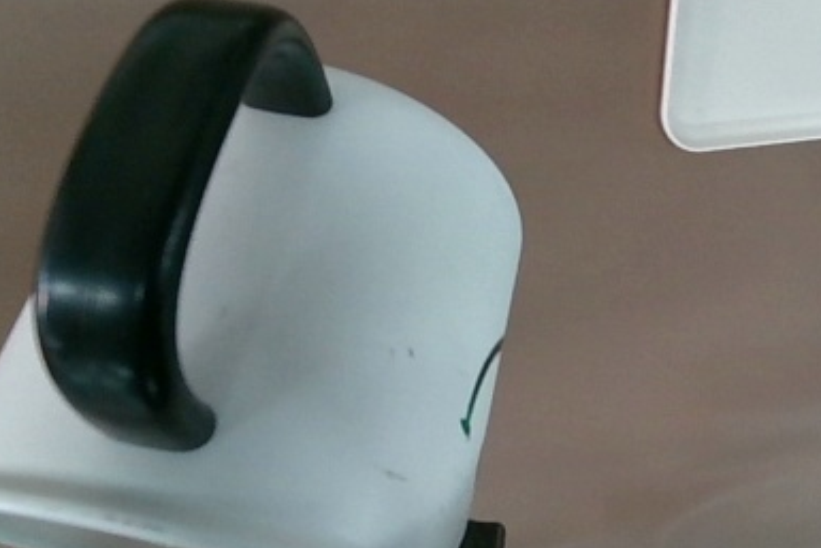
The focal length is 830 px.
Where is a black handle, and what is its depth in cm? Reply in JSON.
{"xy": [205, 56], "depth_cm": 9.9}
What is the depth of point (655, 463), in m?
0.764
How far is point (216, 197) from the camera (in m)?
0.128
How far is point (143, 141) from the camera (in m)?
0.093
